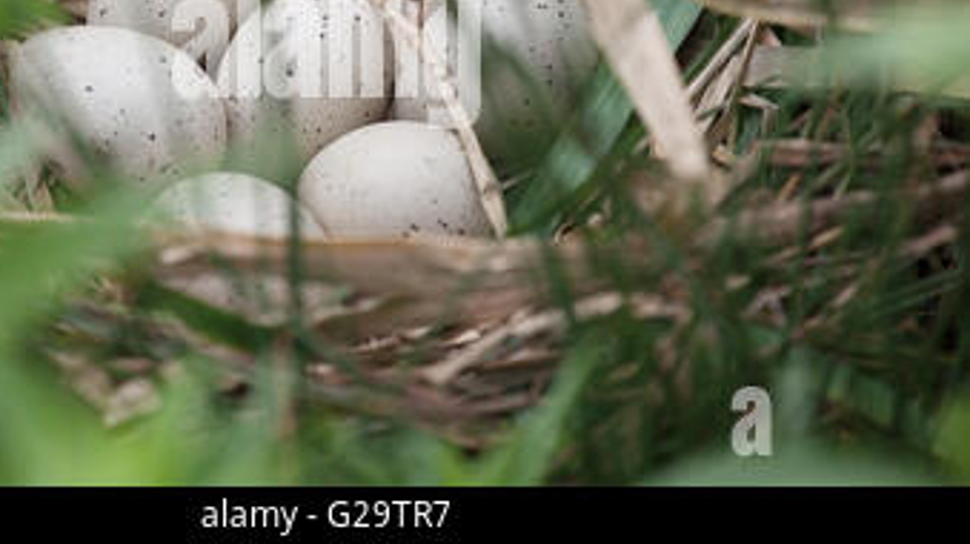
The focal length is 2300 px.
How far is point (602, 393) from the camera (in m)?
0.391
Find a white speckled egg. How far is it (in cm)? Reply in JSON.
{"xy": [121, 98], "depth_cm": 54.0}
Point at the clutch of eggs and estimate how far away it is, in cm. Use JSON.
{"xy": [281, 78], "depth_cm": 55.2}
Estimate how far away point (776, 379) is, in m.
0.384
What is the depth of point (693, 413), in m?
0.382
